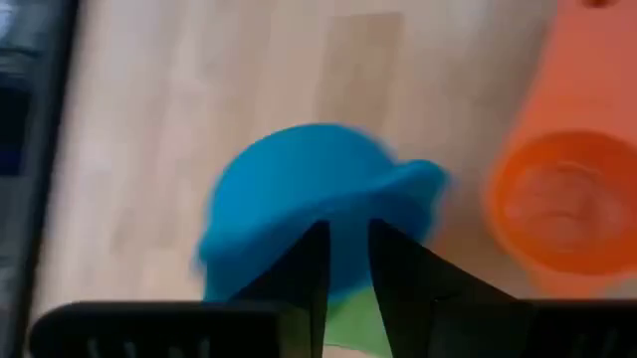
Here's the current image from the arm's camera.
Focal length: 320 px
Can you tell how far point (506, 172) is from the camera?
The depth is 13.2 centimetres.
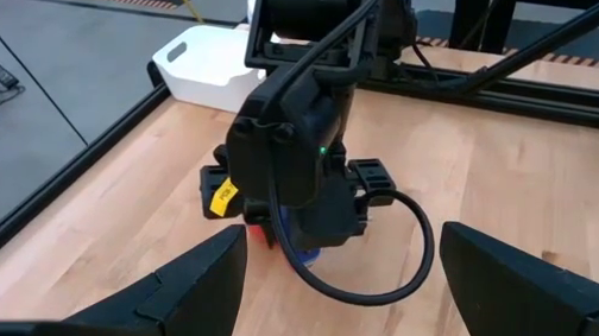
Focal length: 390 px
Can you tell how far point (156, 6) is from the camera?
The depth is 320.4 centimetres.
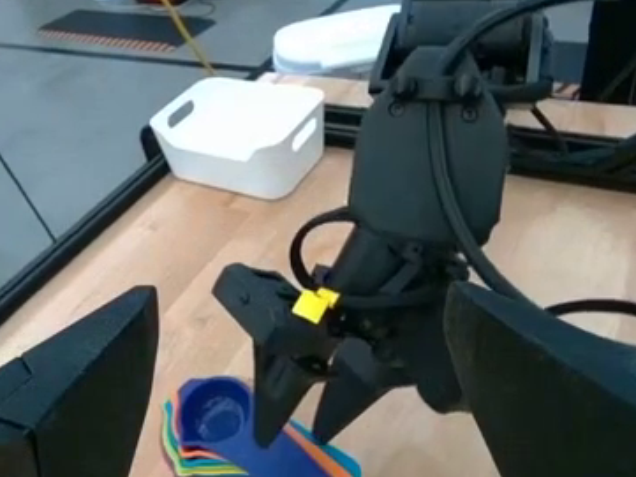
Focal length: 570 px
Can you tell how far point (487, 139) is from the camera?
The depth is 22.0 centimetres.
